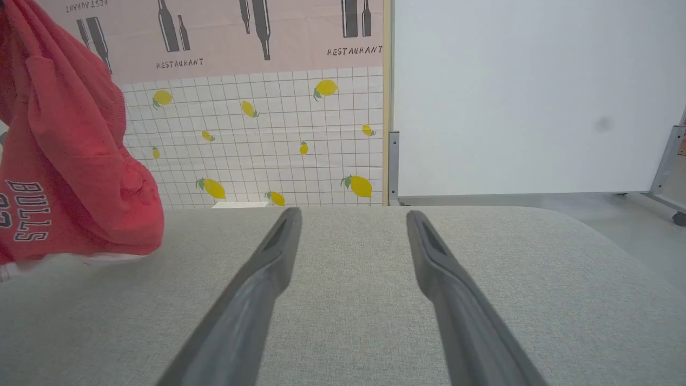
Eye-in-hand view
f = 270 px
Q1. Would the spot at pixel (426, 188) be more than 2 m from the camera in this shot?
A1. nope

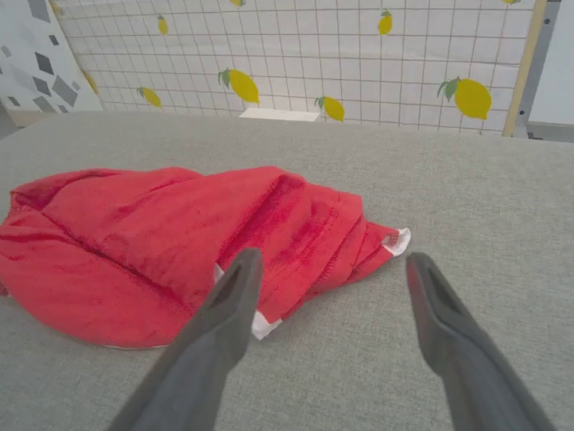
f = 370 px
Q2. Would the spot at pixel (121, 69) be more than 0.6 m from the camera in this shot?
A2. yep

